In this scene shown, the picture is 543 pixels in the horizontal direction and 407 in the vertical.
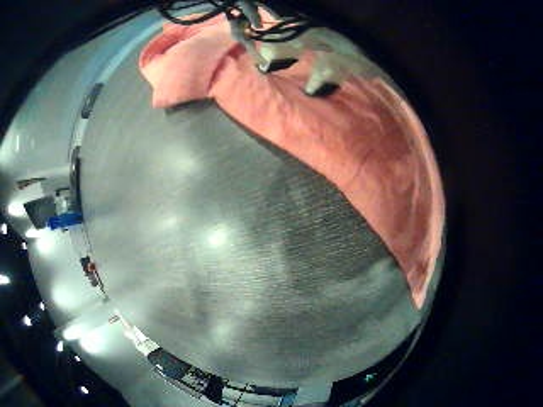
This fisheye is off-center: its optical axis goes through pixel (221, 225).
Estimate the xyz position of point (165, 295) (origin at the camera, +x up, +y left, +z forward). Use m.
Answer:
(-0.091, 0.071, 0.143)

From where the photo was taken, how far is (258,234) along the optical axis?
0.238 ft

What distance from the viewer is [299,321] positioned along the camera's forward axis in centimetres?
7.0

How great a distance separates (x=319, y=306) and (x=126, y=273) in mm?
292

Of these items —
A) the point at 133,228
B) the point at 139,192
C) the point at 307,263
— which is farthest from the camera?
the point at 133,228

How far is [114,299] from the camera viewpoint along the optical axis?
443 millimetres

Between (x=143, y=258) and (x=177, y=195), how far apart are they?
0.107 meters

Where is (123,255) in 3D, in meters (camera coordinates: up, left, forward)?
(-0.053, 0.174, 0.188)

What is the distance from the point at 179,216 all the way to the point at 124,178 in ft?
0.368

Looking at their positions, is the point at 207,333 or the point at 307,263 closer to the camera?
the point at 307,263

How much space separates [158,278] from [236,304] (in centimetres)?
10.1

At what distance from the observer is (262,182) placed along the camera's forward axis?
6.5 centimetres

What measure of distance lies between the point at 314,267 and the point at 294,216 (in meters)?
0.033

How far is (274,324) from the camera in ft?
0.263

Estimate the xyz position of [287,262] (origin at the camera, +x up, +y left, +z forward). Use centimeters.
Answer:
(-2.1, -3.9, 6.8)

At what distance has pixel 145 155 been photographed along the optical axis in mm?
106

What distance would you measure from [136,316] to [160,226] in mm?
372

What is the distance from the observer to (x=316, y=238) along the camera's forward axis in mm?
58

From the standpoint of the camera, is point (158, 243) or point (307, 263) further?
point (158, 243)

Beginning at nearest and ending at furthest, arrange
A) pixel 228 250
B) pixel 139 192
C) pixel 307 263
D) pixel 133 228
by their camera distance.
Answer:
pixel 307 263 → pixel 228 250 → pixel 139 192 → pixel 133 228

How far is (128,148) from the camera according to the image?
0.398ft

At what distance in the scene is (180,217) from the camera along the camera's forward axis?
9.8cm
